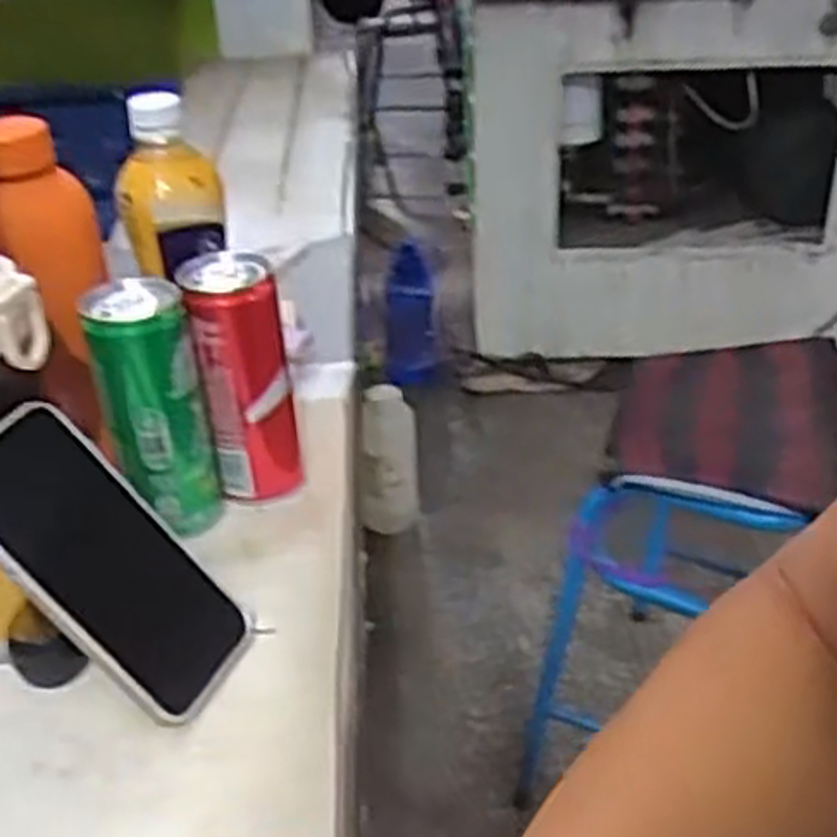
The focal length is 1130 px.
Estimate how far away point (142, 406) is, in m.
0.622
